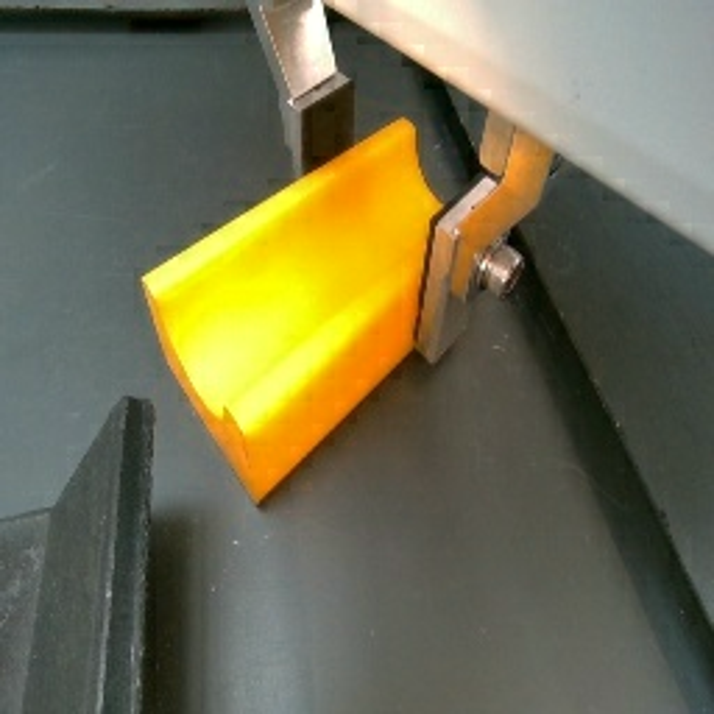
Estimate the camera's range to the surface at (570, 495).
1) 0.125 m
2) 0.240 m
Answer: 1
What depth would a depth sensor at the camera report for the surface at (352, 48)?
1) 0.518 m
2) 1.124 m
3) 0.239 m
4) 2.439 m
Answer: 3
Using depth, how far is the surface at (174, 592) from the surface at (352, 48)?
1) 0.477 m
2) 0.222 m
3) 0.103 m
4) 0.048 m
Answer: 2
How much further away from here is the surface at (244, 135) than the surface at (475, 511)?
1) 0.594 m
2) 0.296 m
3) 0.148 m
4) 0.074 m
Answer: 4
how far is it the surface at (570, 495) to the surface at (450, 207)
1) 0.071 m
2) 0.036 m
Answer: 1
